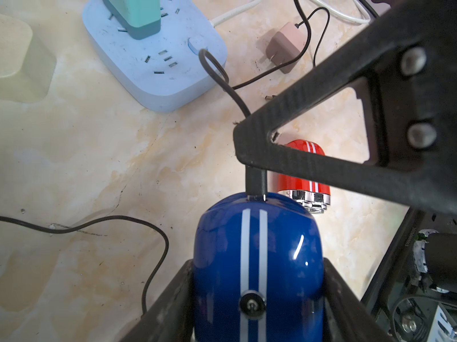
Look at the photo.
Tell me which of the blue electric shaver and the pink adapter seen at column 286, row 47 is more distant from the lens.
For the blue electric shaver versus the pink adapter seen at column 286, row 47, the deeper object is the pink adapter.
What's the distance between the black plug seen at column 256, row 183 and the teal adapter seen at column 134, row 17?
A string stretched from the black plug to the teal adapter seen at column 134, row 17 would measure 6.0 in.
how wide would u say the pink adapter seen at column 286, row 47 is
The pink adapter seen at column 286, row 47 is roughly 1.4 in across.
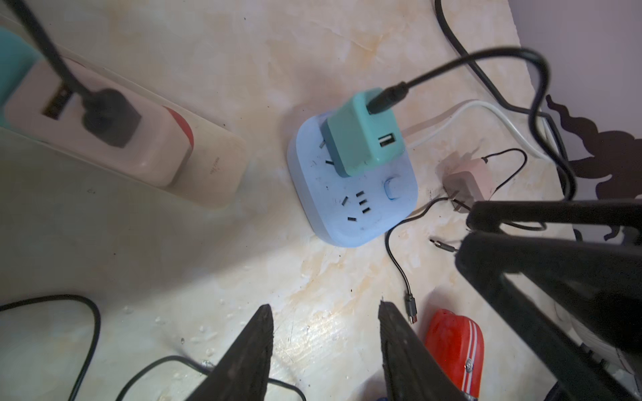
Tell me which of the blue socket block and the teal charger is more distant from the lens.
For the blue socket block versus the teal charger, the deeper object is the blue socket block.
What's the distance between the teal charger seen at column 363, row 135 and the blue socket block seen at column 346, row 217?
A string stretched from the teal charger to the blue socket block would measure 2.4 in.
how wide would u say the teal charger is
The teal charger is roughly 1.9 in across.
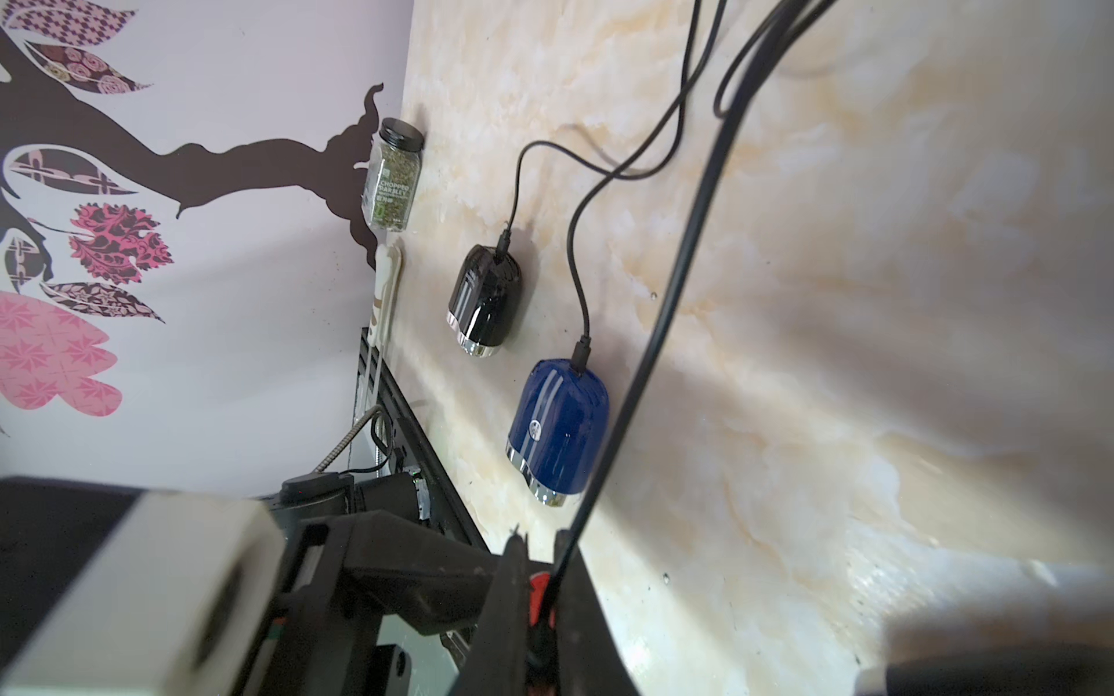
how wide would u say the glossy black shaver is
The glossy black shaver is roughly 1.9 in across.
